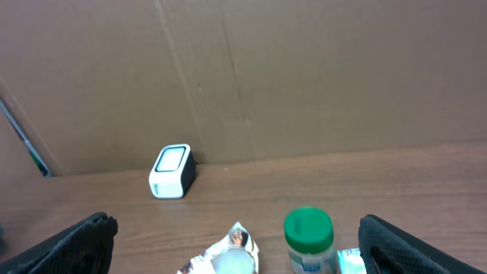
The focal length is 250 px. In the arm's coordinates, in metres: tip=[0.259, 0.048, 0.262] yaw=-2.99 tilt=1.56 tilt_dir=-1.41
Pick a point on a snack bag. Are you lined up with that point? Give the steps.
Snack bag: at (230, 257)
Where the gripper would land if it went straight down: below the picture
Offset right in the picture ≈ -0.072 m
Offset up in the picture ≈ 0.178 m
Picture right, in the arm's axes = (cos(yaw), sin(yaw)) = (cos(-2.99), sin(-2.99)) = (-0.989, -0.151)
Picture up, in the arm's axes = (-sin(yaw), cos(yaw)) = (0.151, -0.989)
Move = offset right · picture right + offset up · picture up = -0.072 · (-0.989, -0.151) + 0.178 · (0.151, -0.989) = (0.098, -0.165) m
New position = tip + move = (0.259, 0.048) + (0.098, -0.165) = (0.357, -0.117) m
Length of the move = √(0.098² + (-0.165)²) = 0.192 m
Lined up (within 0.02 m)? 0.192 ≥ 0.02, so no
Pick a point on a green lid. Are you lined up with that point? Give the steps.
Green lid: at (308, 227)
Where the gripper would land if it went straight down: below the picture
Offset right in the picture ≈ 0.045 m
Offset up in the picture ≈ 0.175 m
Picture right, in the arm's axes = (cos(yaw), sin(yaw)) = (cos(-2.99), sin(-2.99)) = (-0.989, -0.151)
Picture up, in the arm's axes = (-sin(yaw), cos(yaw)) = (0.151, -0.989)
Move = offset right · picture right + offset up · picture up = 0.045 · (-0.989, -0.151) + 0.175 · (0.151, -0.989) = (-0.018, -0.180) m
New position = tip + move = (0.259, 0.048) + (-0.018, -0.180) = (0.241, -0.132) m
Length of the move = √((-0.018)² + (-0.180)²) = 0.181 m
Lined up (within 0.02 m)? 0.181 ≥ 0.02, so no
